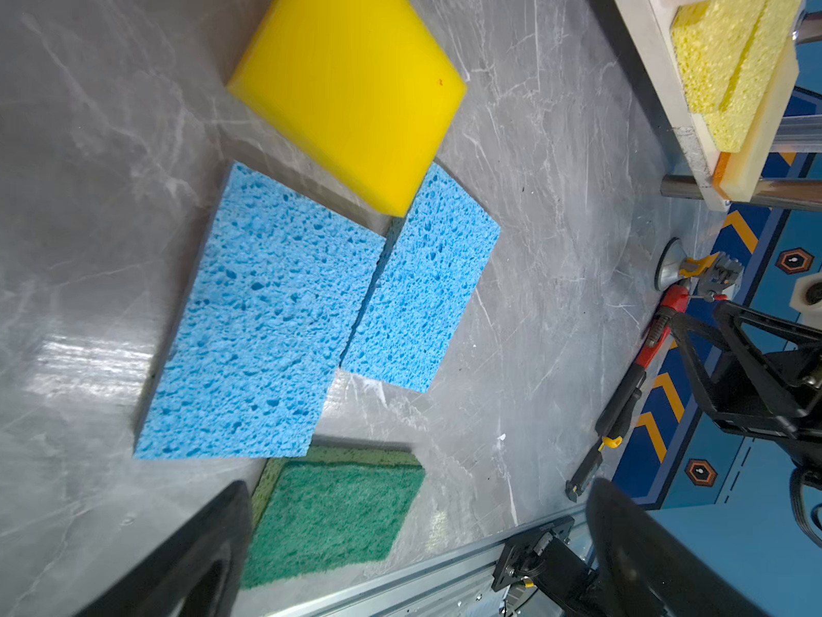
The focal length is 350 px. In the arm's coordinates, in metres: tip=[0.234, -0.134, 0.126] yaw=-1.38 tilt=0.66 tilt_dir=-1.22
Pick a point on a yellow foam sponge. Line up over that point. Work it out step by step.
Yellow foam sponge: at (345, 71)
Spot straight below the gripper: (289, 351)
Gap right in the image ≈ 0.033 m
Gap up in the image ≈ 0.111 m
Image right, in the arm's axes = (cos(yaw), sin(yaw)) = (cos(-1.38), sin(-1.38)) = (0.190, -0.982)
Image up, in the arm's axes = (-sin(yaw), cos(yaw)) = (0.982, 0.190)
Move = gap right * image right + gap up * image up = 0.033 * (0.190, -0.982) + 0.111 * (0.982, 0.190) = (0.115, -0.011) m
Target = tip + move = (0.234, -0.134) + (0.115, -0.011) = (0.349, -0.145) m
Length of the move = sqrt(0.115^2 + (-0.011)^2) = 0.116 m
Lined up already (within 0.02 m)? 0.116 >= 0.02, so no
